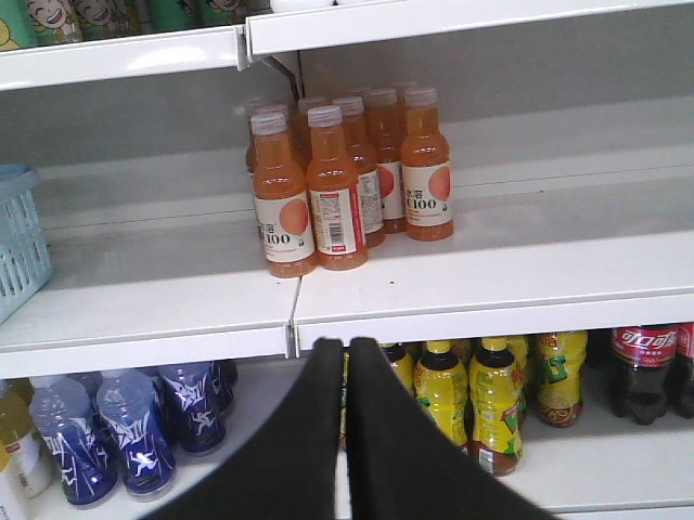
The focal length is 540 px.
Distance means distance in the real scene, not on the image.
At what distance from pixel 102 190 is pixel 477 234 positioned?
1.968 ft

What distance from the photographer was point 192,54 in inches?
18.06

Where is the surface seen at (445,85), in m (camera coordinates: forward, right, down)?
(0.809, 0.152, -0.238)

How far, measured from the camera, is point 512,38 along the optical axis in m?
0.778

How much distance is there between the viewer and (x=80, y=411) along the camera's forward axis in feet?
2.341

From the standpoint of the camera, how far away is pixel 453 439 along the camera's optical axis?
70.5 centimetres

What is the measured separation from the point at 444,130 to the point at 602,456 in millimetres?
514

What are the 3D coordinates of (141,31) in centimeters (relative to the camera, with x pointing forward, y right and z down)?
(72.4, -27.1, -28.4)

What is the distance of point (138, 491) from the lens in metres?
0.742

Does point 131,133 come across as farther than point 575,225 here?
Yes

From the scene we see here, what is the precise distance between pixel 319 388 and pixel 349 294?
524mm

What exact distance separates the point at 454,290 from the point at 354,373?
0.509 metres

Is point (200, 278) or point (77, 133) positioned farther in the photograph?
point (77, 133)

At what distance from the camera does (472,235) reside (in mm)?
726

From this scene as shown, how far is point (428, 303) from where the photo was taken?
574 mm

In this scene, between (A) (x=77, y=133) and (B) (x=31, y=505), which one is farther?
(A) (x=77, y=133)

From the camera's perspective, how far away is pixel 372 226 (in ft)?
2.337
